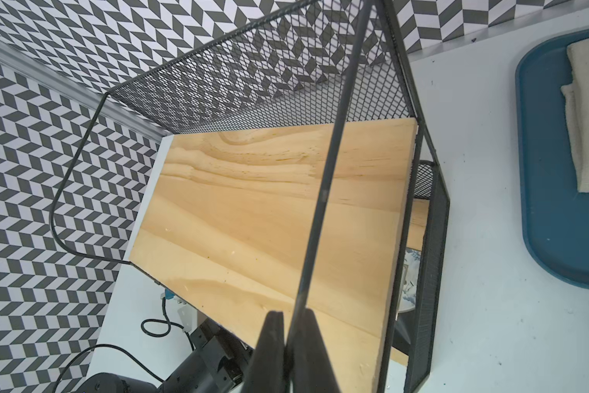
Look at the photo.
From the lens, the blue tray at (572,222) is about 23.2 centimeters away.
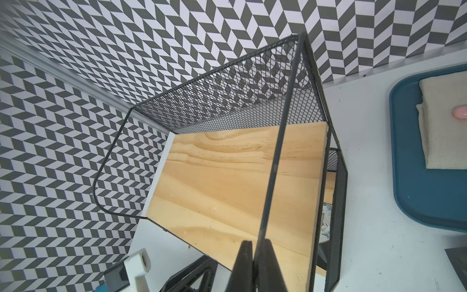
From the lens, the blue tray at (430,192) is about 23.0 centimeters away.
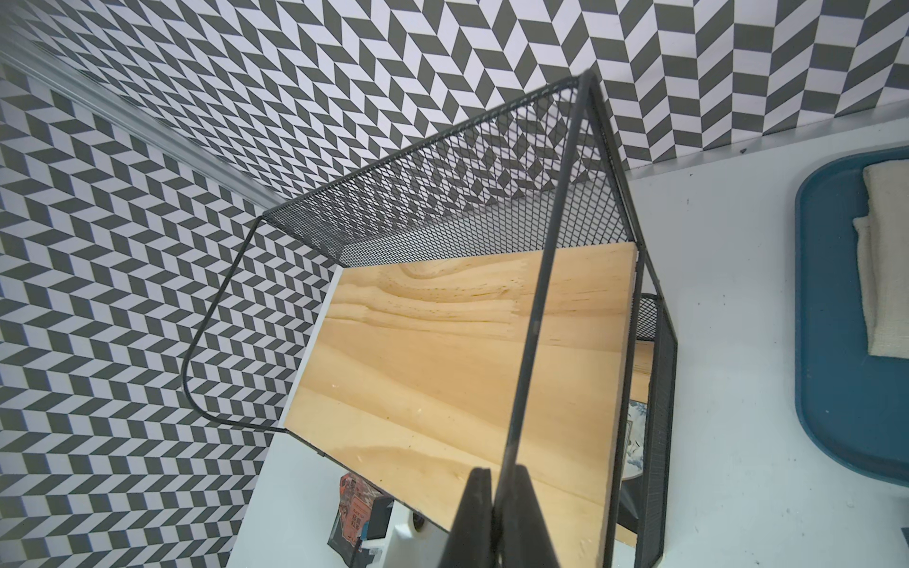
From the lens, the blue tray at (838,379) is about 22.6 centimeters away.
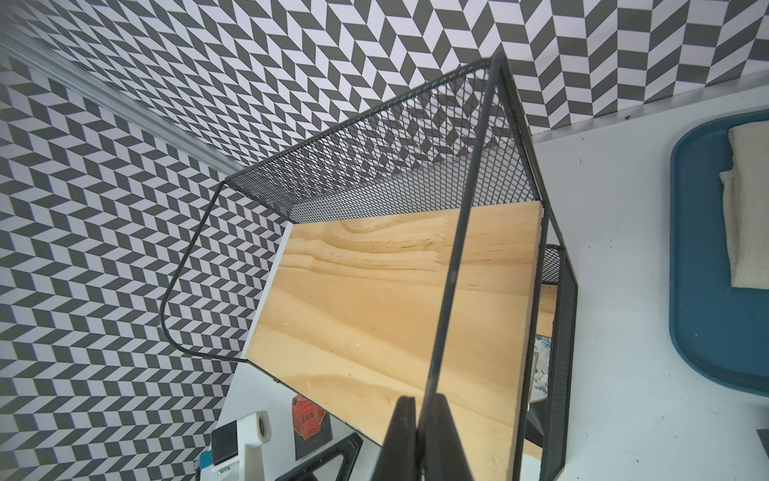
From the lens, the blue tray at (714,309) is about 22.4 centimeters away.
